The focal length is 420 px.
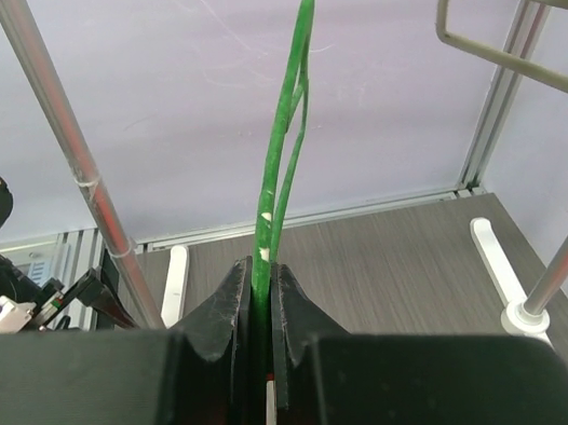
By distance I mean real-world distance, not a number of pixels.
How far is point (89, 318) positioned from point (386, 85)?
1.988 feet

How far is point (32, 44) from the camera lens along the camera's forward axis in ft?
0.892

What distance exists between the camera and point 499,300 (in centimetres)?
65.0

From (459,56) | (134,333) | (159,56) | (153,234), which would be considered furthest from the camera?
(153,234)

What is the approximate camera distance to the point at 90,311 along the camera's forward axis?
68.3cm

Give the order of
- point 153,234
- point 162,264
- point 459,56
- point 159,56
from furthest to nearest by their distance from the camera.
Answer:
point 153,234 → point 162,264 → point 459,56 → point 159,56

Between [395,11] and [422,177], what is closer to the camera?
[395,11]

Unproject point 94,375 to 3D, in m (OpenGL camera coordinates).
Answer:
(-0.015, -0.013, -0.032)

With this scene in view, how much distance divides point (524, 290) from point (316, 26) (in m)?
0.503

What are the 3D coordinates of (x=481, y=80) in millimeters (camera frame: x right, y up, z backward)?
(317, 213, -690)

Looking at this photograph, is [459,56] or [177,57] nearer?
[177,57]

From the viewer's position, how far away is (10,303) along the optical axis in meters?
0.263

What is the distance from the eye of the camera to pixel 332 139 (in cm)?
73.3

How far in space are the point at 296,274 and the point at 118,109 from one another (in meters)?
0.382

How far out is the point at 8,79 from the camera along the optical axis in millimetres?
562

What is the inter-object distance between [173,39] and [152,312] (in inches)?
14.24

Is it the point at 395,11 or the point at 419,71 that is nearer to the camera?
the point at 395,11

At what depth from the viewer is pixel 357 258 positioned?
721mm

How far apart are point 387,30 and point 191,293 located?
502mm

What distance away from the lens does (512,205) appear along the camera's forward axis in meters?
0.752

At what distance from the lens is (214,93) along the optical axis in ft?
2.076

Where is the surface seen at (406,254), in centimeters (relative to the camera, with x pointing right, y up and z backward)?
(20.7, -7.1, -72.1)

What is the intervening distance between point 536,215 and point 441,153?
0.194 meters
